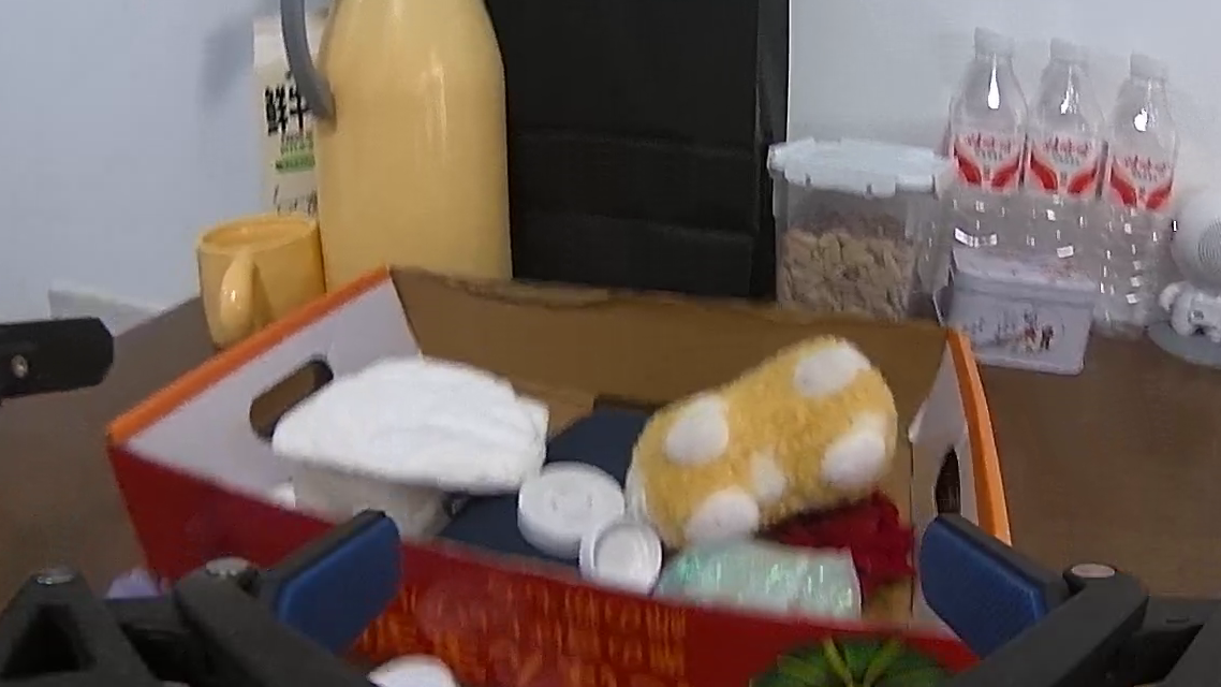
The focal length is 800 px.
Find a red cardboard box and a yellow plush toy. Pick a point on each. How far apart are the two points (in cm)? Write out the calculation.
Red cardboard box: pixel (617, 662), depth ≈ 21.8 cm
Yellow plush toy: pixel (790, 439), depth ≈ 27.0 cm
Gap across the image ≈ 8.2 cm
Depth gap = 27.0 - 21.8 = 5.2 cm
Distance = √(gap across the image² + depth gap²) = √(8.2² + 5.2²) = 9.7 cm
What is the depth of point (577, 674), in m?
0.23
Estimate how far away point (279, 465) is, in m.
0.35
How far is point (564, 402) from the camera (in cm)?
45.3
